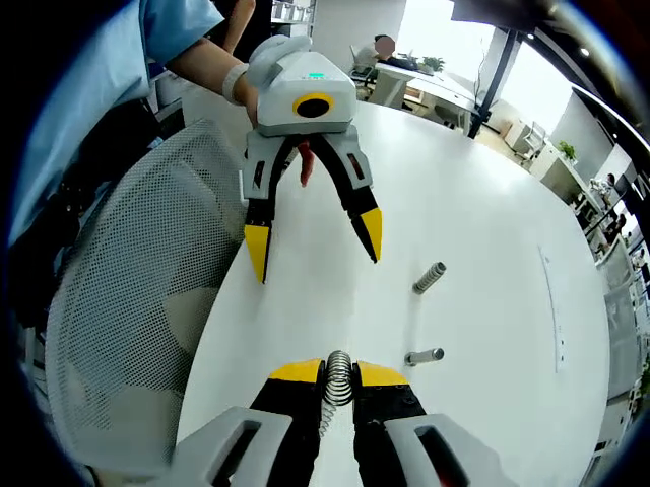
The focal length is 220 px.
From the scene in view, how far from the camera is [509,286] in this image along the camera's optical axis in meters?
0.270

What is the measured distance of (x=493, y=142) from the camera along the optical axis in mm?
2602

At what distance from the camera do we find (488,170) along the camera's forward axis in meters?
0.460

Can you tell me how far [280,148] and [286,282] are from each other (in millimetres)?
145

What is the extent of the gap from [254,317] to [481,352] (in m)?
0.288

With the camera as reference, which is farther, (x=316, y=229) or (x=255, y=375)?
(x=316, y=229)

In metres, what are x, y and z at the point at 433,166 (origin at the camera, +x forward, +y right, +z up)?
(0.408, 0.220, 0.200)

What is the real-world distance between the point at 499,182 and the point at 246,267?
0.638 meters

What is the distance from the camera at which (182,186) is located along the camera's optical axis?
0.211m

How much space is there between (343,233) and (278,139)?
0.155 meters

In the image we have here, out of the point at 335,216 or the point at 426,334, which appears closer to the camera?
the point at 426,334

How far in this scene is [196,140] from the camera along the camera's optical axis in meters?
0.199

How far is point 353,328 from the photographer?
0.732 feet

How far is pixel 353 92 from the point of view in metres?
0.114

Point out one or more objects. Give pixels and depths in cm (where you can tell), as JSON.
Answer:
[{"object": "spring", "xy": [335, 380], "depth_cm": 9.3}, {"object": "white mesh chair", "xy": [133, 264]}]

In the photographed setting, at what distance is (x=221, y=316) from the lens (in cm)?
21.2

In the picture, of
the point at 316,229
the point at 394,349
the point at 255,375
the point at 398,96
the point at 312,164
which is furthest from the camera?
the point at 398,96

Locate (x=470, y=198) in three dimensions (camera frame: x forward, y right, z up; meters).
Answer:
(0.370, 0.285, 0.123)
